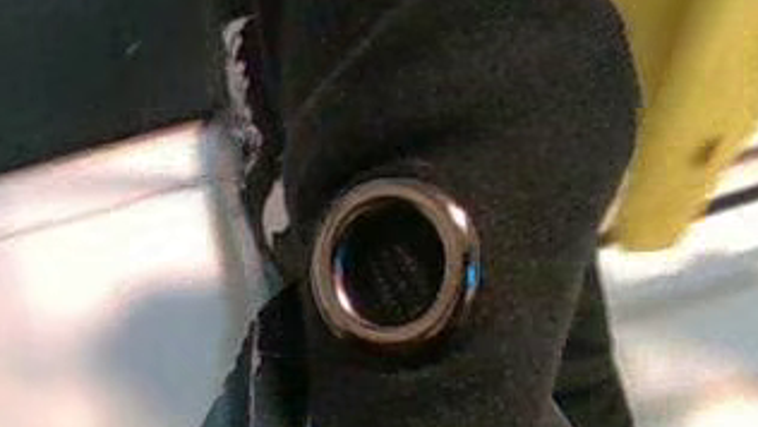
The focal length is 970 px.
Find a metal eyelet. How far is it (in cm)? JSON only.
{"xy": [334, 289], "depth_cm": 7.0}
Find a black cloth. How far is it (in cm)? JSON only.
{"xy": [435, 39], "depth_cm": 7.1}
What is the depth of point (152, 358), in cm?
82.4
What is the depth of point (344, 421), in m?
0.07
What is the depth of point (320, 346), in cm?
7.3
